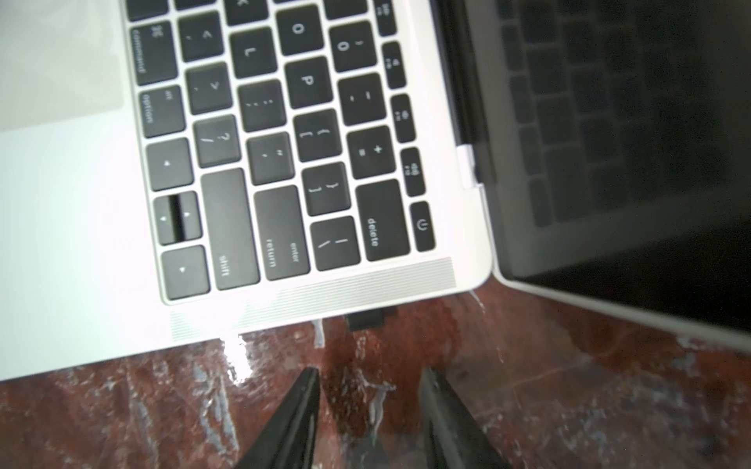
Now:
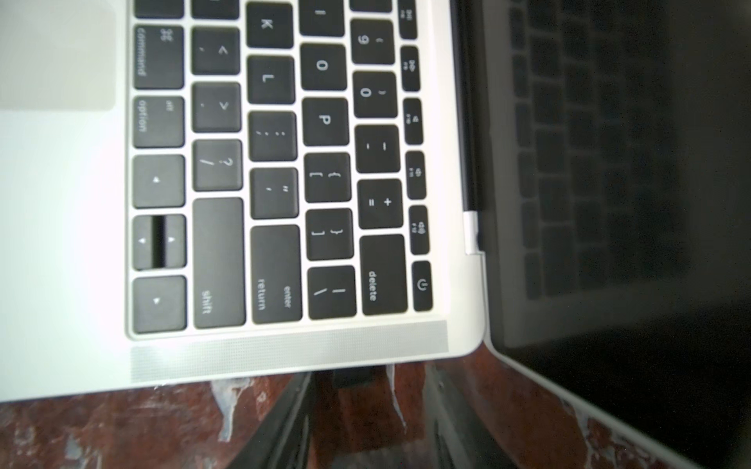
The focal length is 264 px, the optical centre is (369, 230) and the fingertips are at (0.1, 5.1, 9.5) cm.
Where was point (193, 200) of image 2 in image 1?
[201, 176]
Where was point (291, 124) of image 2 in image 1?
[277, 91]
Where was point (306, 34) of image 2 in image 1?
[280, 2]
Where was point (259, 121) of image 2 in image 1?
[248, 94]
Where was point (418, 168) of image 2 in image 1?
[404, 111]
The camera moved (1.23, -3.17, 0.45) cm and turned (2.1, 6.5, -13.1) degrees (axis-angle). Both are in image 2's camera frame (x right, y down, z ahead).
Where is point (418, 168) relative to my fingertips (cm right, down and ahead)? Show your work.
In image 1: (404, 111)
Lens distortion: small, but non-square pixels can throw off triangulation
Estimated depth ≈ 9.7 cm
Right of the camera ≈ 1.8 cm
Down from the camera ≈ -2.1 cm
Offset = (right, down, depth) − fingertips = (1.8, -2.1, 9.7) − (0.1, 5.1, 9.5) = (1.7, -7.2, 0.2) cm
Is that point where the fingertips would close? no
